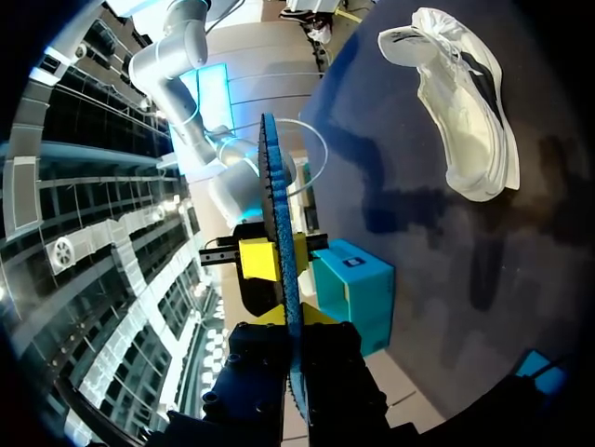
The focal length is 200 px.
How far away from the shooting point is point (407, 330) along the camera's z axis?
410mm

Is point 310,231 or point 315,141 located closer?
point 315,141

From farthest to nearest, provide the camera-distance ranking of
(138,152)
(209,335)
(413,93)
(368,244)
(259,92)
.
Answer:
(209,335)
(138,152)
(259,92)
(368,244)
(413,93)

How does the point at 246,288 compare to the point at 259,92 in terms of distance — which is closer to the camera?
the point at 246,288

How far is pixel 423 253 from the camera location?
13.51 inches

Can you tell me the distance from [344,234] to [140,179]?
21.260ft

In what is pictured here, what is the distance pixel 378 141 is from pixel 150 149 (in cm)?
704.7

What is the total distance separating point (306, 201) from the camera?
6.475 ft

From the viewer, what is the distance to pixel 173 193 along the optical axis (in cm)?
614.7

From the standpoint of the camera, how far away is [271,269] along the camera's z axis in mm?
107

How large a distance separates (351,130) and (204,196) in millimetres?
2116

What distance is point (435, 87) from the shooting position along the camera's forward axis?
0.445 ft

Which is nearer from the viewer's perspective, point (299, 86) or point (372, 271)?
point (372, 271)

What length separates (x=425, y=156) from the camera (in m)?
0.28

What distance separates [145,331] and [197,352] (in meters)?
2.21

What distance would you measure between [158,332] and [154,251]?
246.7 cm

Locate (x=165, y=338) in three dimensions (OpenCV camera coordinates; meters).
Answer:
(-3.834, 3.232, 4.145)

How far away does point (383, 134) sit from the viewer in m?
0.38

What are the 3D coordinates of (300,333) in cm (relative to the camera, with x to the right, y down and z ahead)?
(0.2, 4.8, 8.1)

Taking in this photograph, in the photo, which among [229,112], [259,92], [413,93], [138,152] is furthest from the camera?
[138,152]

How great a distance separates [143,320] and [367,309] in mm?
5697

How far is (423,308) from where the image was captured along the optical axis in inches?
13.75

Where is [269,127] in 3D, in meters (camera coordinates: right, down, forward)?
(-0.014, -0.052, 0.092)
